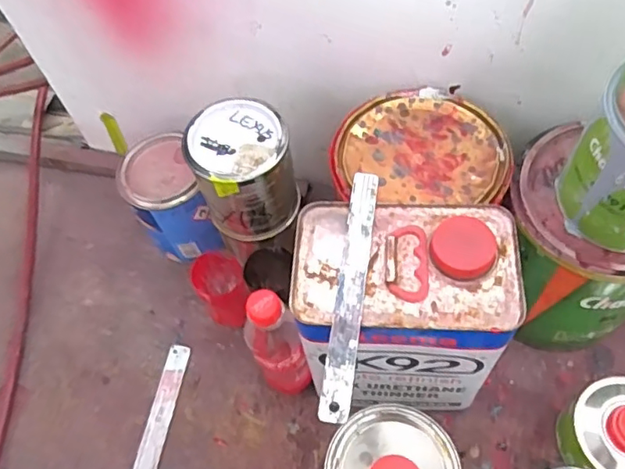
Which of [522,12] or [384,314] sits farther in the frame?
[522,12]

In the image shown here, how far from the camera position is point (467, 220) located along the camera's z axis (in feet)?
1.406

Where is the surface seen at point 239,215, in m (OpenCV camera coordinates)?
(-0.075, -0.020, 0.583)

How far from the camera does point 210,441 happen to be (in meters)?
0.616

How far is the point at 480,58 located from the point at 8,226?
0.649m

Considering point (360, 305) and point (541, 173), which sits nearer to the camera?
point (360, 305)

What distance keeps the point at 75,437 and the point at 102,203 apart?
324mm

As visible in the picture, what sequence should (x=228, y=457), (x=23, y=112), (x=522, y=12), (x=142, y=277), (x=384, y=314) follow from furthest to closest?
(x=23, y=112), (x=142, y=277), (x=228, y=457), (x=522, y=12), (x=384, y=314)

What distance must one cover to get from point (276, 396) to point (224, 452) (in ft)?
0.264

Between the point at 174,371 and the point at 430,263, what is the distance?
368mm

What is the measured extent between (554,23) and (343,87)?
0.215m

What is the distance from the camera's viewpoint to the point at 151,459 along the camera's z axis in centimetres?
61.1

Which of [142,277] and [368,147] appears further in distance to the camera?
[142,277]

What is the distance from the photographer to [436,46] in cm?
53.2

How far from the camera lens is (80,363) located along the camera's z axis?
0.675m

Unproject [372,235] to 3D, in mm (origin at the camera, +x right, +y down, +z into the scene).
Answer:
(47, 1, 442)

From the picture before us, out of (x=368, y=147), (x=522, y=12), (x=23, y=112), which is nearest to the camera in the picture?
(x=522, y=12)

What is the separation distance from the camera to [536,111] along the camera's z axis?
1.872 feet

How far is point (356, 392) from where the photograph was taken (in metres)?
0.549

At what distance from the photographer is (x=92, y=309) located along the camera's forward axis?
0.706 metres

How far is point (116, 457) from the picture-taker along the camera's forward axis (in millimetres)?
619

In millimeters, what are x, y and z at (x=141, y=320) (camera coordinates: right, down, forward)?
(-208, 105, 690)

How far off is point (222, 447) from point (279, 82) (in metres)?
0.402
